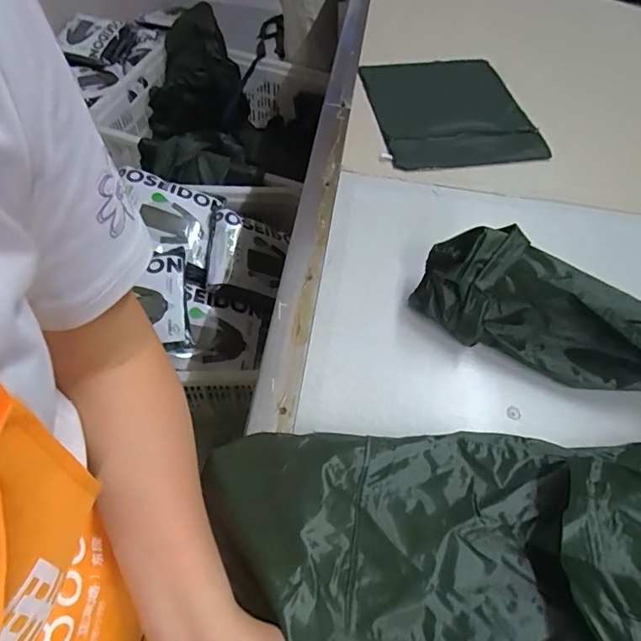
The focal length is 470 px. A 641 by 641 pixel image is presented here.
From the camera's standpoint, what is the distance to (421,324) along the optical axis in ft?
1.902

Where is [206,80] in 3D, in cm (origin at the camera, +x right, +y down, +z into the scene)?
(-37.0, -77.9, 153.8)

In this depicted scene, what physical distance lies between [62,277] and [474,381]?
1.461ft

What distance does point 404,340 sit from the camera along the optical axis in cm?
56.8

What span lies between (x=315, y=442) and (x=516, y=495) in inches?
7.61

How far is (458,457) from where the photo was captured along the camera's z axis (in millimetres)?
441

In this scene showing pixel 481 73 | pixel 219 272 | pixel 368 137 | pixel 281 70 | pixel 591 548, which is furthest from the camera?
pixel 281 70

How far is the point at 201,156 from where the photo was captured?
1291 millimetres

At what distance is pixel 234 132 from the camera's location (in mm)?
1549

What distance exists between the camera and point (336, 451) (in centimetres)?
43.1

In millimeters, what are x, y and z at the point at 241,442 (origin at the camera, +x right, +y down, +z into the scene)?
(-75, 117, 455)

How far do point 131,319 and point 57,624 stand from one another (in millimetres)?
190

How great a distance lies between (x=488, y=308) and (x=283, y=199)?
0.871 metres

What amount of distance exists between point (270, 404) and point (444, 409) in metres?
0.193

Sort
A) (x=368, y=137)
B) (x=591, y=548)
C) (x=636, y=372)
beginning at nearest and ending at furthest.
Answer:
(x=591, y=548), (x=636, y=372), (x=368, y=137)

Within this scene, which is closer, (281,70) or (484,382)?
(484,382)

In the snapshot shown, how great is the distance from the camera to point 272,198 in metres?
1.299

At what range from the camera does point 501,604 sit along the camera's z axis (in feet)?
1.249

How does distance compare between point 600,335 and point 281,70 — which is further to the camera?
point 281,70

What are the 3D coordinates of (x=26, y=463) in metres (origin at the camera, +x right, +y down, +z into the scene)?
(-0.119, 0.058, 0.192)

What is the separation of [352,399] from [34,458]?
0.361m

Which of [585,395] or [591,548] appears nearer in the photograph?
[591,548]

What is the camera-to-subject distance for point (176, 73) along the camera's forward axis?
154.2cm
